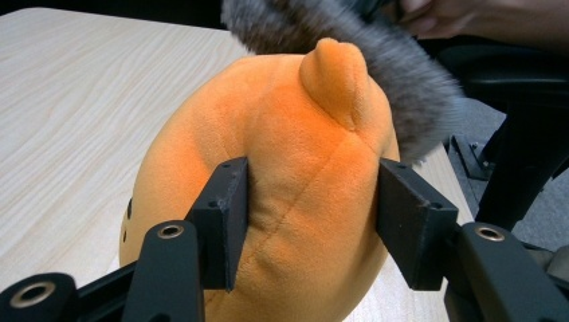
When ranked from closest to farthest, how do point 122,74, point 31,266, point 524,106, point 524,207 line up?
point 31,266 → point 524,106 → point 122,74 → point 524,207

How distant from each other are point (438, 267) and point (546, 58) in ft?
1.099

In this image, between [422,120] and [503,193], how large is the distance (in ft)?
0.963

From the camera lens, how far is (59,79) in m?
0.309

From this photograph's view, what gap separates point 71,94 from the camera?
0.289 meters

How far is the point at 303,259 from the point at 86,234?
16.2cm

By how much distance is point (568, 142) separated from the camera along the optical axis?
0.301m

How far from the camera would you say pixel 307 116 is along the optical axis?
103 mm

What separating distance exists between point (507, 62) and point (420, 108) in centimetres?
22.2

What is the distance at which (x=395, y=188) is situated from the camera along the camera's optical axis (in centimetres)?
8.3

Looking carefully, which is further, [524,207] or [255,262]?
[524,207]

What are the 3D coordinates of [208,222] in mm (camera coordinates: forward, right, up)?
(68, -18, -14)

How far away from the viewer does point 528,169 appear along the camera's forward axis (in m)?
0.326

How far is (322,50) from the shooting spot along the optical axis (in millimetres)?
103

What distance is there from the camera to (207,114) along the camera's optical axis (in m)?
0.101

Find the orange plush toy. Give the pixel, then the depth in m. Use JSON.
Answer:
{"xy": [289, 181], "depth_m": 0.087}

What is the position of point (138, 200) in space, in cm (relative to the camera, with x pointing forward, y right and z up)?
(9.8, -4.9, -1.3)

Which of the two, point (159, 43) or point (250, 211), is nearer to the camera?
point (250, 211)
